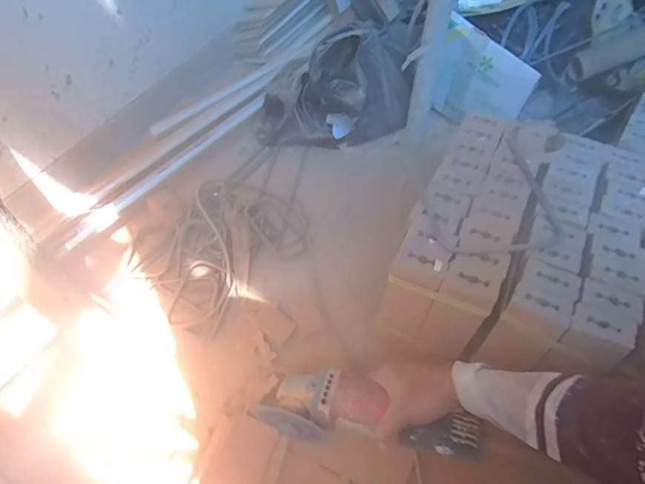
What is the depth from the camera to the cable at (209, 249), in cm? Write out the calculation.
Opposite edges: (161, 306), (300, 204)
Real size parallel to the image plane ≈ 31.1 cm
Size in the image = √((300 − 161)² + (306 − 204)²) = 172 px
Focal length ≈ 440 px
Depth = focal length × real size ÷ size in the image = 440 × 31.1 ÷ 172 = 79.6 cm
